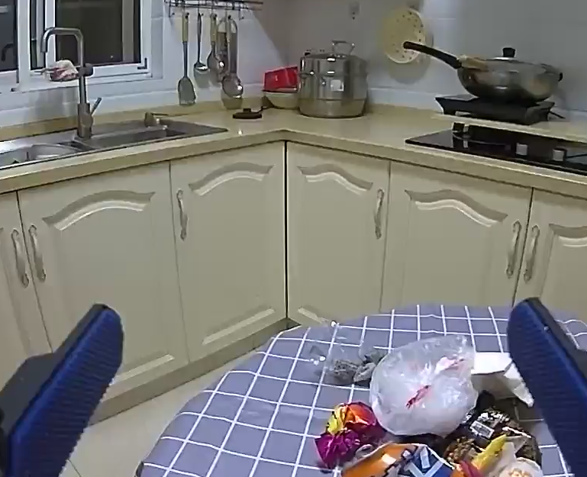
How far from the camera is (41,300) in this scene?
106.7 centimetres

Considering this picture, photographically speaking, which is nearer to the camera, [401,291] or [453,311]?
[453,311]

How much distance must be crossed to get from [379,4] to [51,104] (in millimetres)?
1350

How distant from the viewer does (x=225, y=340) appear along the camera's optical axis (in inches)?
61.88

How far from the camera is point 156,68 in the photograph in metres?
1.760

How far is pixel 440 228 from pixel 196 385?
36.32 inches

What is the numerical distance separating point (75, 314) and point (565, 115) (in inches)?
63.96

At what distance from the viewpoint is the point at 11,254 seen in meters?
0.982

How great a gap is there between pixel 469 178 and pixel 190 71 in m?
1.270

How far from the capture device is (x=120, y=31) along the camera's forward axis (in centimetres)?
165.5

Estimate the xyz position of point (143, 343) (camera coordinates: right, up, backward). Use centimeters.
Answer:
(-44.5, -32.2, -133.1)

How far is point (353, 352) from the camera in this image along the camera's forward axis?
53.2cm

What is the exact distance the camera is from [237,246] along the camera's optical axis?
1.494 metres

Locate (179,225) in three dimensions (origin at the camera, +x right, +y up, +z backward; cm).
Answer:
(-32.5, 3.2, -131.3)

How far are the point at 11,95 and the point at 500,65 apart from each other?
1581 mm

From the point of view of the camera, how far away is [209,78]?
190.2cm

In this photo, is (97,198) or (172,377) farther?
(172,377)

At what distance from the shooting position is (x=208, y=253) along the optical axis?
141.9 centimetres

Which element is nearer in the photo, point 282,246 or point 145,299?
point 145,299

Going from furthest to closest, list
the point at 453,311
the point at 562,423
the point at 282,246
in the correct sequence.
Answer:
the point at 282,246, the point at 453,311, the point at 562,423

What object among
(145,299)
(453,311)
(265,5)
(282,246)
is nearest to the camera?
(453,311)

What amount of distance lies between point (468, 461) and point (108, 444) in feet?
3.950

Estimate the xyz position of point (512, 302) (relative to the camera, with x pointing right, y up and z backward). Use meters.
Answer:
(0.554, -0.177, -1.103)
